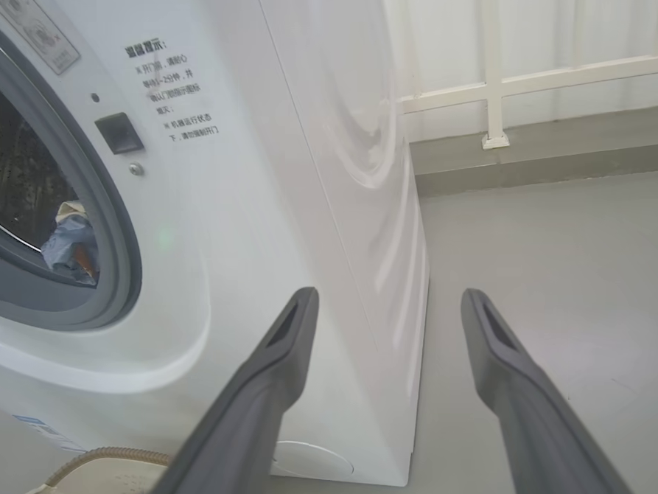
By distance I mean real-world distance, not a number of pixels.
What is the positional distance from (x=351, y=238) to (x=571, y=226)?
68.3cm

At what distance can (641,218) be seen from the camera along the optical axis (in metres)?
0.69

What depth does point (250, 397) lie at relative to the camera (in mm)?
74

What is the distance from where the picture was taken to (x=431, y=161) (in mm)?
1072

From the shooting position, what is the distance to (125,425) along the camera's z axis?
18.68 inches

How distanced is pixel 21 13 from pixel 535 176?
1.01 m

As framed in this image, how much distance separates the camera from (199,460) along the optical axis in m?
0.06

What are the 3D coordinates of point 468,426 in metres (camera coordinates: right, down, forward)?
(0.191, 0.250, 0.469)

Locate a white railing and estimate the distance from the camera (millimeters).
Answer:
(571, 71), 887 millimeters

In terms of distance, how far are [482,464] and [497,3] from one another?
0.99 m

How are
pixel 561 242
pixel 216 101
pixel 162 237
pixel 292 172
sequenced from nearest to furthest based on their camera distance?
pixel 216 101 < pixel 292 172 < pixel 162 237 < pixel 561 242

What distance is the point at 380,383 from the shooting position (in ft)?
1.13

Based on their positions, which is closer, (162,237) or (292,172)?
(292,172)

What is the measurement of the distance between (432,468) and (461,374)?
0.499ft

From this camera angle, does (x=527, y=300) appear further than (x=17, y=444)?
No

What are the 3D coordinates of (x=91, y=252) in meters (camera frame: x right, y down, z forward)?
(-0.255, 0.007, 0.422)

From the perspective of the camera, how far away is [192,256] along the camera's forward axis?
0.919ft

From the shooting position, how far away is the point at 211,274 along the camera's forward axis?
26.1 centimetres
